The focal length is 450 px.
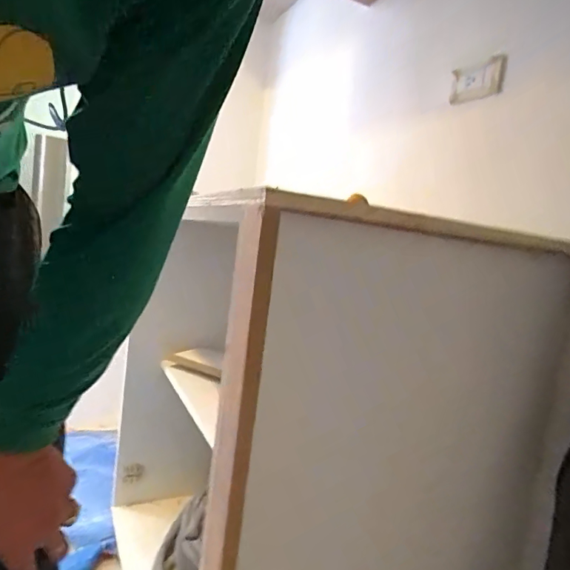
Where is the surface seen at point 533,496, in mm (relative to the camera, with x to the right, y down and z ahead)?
(373, 317, 675)

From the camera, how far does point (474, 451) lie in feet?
2.47

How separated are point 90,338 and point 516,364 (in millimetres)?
616

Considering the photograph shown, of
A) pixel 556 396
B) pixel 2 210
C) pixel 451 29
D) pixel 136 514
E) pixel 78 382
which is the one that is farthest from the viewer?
pixel 136 514

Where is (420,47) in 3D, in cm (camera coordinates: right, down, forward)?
(31.8, -55.9, 105.8)

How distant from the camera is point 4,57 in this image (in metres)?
0.21

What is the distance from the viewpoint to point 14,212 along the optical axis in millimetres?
547

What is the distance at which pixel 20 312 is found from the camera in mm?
516

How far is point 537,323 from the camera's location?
69.9 centimetres

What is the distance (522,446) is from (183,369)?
710 millimetres

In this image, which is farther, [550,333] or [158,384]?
[158,384]

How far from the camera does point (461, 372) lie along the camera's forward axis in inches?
30.12

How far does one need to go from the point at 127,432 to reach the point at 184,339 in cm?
27.2

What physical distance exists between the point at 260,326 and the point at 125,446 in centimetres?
87.4

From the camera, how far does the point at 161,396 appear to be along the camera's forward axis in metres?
1.18

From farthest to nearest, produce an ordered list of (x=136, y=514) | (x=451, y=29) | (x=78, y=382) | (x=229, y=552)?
(x=136, y=514) → (x=451, y=29) → (x=229, y=552) → (x=78, y=382)

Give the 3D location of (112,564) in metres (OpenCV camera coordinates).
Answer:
(-0.416, 0.675, 1.085)

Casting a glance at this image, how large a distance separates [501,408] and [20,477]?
2.186 ft

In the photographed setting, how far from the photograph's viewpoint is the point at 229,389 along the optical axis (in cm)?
45.8

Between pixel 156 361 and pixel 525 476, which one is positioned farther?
pixel 156 361

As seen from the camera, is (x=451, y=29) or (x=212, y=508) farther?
(x=451, y=29)

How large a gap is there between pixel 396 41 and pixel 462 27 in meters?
0.27

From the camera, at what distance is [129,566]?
3.154 ft
